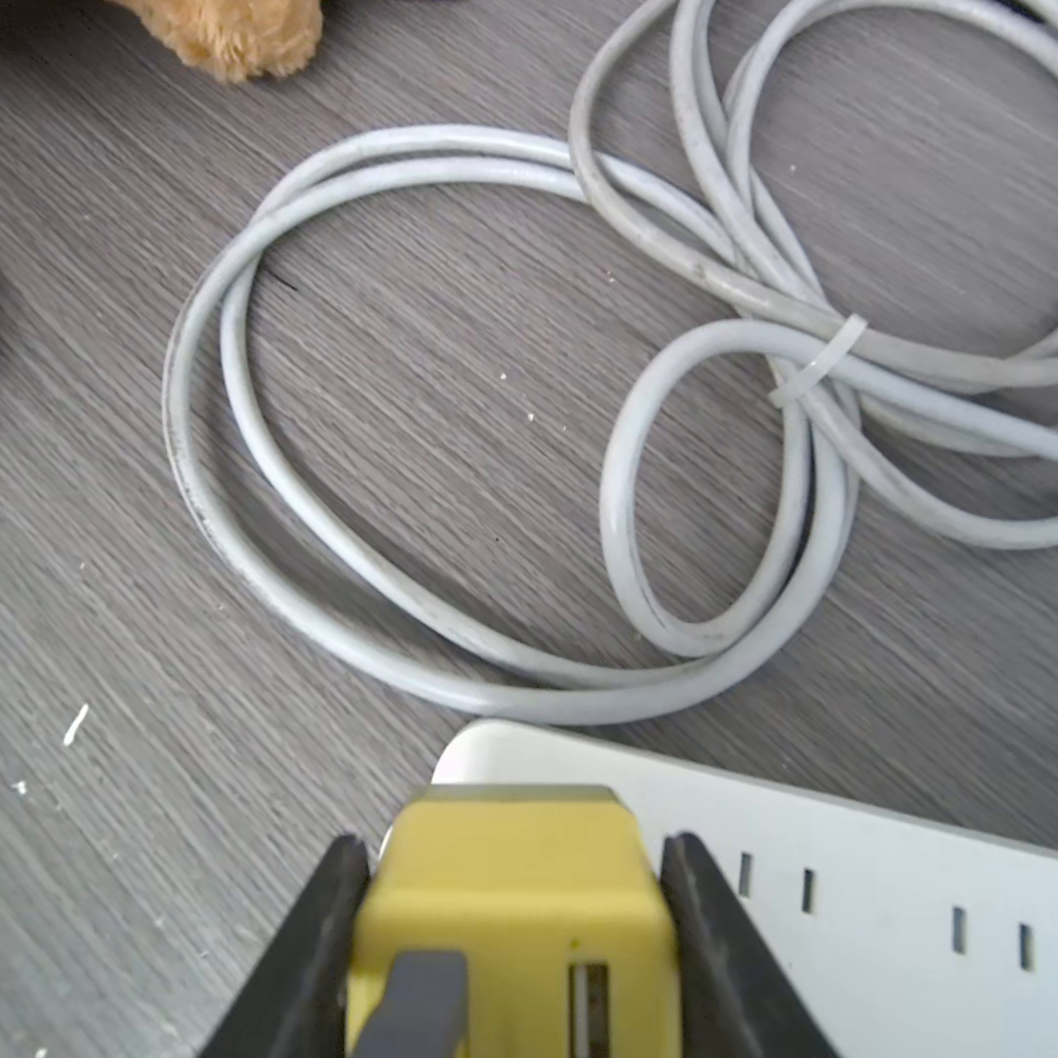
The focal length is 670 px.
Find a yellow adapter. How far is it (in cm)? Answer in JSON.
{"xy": [512, 880], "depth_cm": 7.3}
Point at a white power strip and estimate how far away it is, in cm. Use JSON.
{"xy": [978, 955], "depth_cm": 12.8}
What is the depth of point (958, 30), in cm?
24.0
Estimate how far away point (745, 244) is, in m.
0.178
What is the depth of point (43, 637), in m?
0.177
